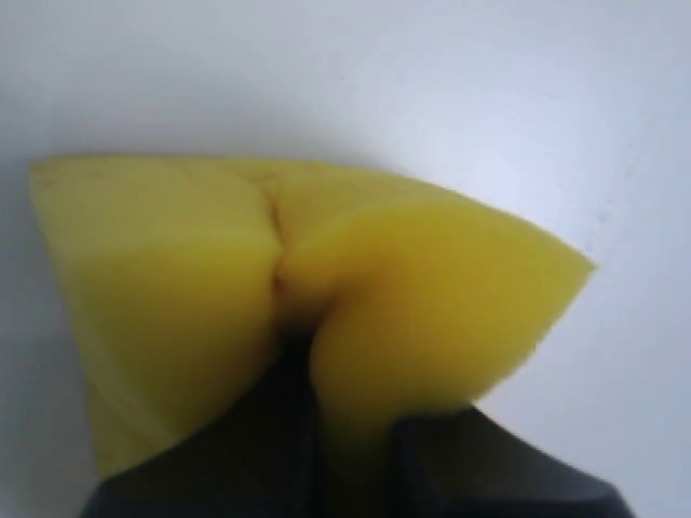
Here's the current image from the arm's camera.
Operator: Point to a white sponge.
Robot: The camera can't see the white sponge from here.
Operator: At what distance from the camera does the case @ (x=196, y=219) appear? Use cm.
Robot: I don't see any case in this image.
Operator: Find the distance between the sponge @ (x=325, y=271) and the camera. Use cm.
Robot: 10 cm from the camera.
